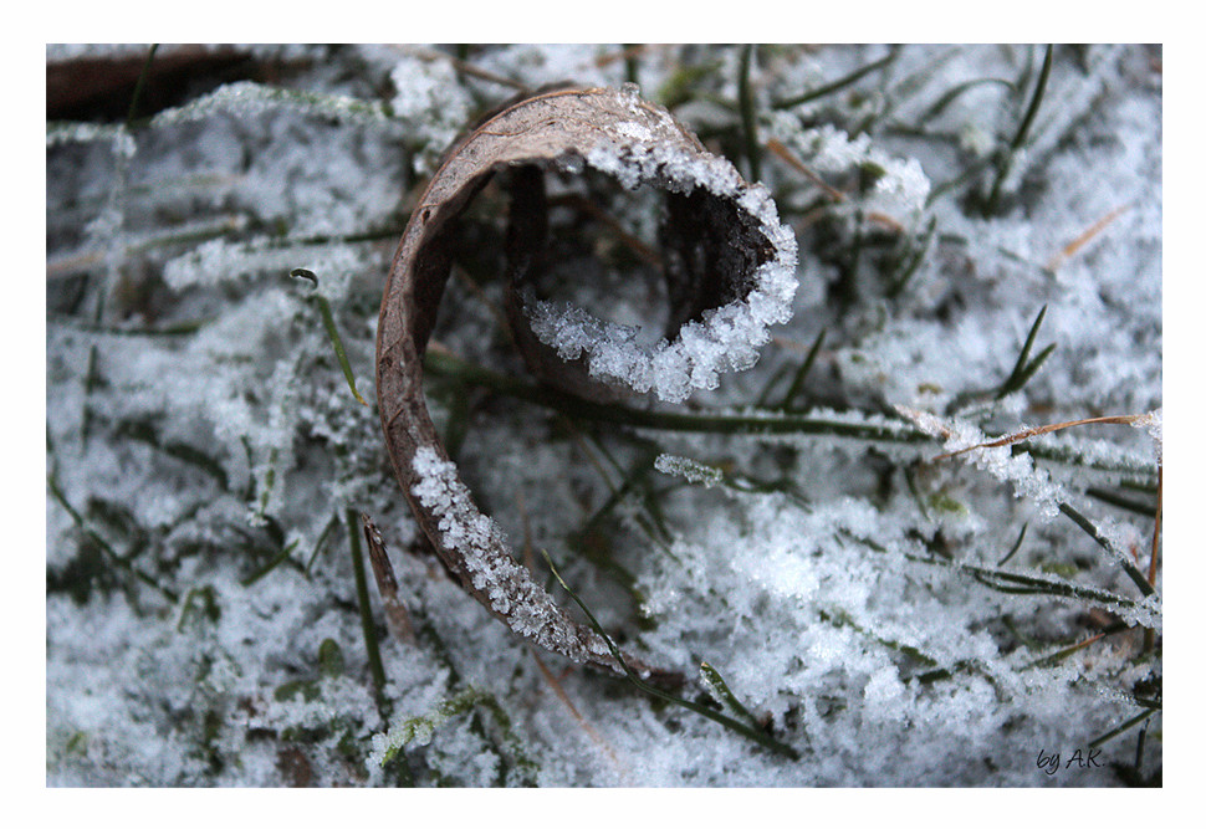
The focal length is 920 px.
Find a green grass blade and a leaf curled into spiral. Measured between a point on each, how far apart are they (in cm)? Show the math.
Green grass blade: at (670, 696), depth ≈ 8.5 cm
Leaf curled into spiral: at (576, 343), depth ≈ 7.8 cm
Difference in the image plane ≈ 3.3 cm
Depth difference = 8.5 - 7.8 = 0.7 cm
Distance = √(difference in the image plane² + depth difference²) = √(3.3² + 0.7²) = 3.4 cm
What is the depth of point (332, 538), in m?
0.10
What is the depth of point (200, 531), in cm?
9.7
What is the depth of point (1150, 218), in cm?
10.4
